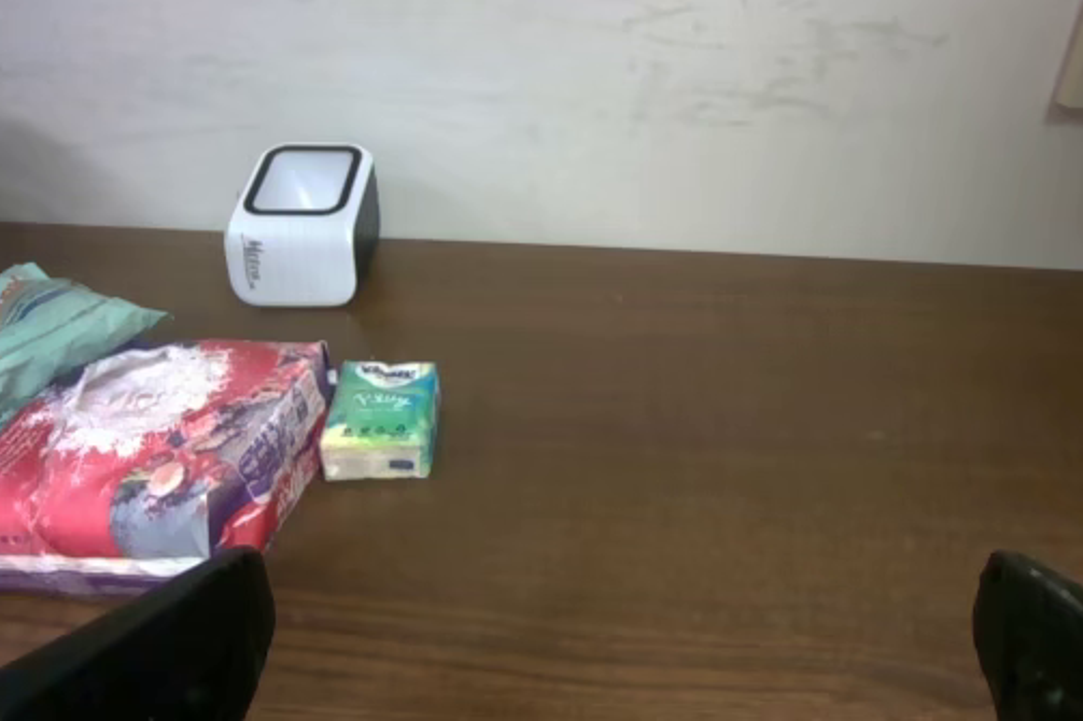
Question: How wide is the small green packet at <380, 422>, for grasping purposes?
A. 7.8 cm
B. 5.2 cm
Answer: B

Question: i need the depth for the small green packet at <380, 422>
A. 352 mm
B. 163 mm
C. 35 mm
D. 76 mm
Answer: A

